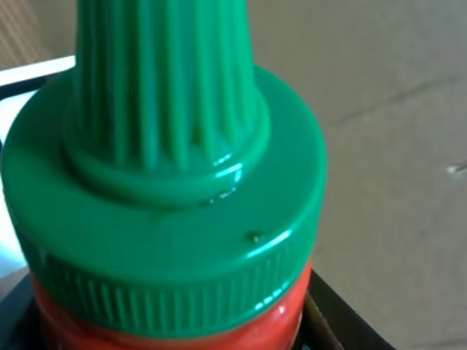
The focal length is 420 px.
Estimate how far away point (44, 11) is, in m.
0.325
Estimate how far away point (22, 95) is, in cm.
20.1
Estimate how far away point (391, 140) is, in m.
0.226
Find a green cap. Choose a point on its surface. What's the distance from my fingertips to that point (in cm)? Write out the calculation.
Where the fingertips would meet: at (184, 284), depth ≈ 9.5 cm
Green cap: at (165, 163), depth ≈ 5.8 cm
Forward = object depth - fingertip depth = 5.8 - 9.5 = -3.7 cm
Right of the fingertips ≈ -0.3 cm
Down from the fingertips ≈ -3.0 cm
Distance = sqrt(forward^2 + right^2 + down^2) = sqrt((-3.7)^2 + (-0.3)^2 + (-3.0)^2) = 4.8 cm
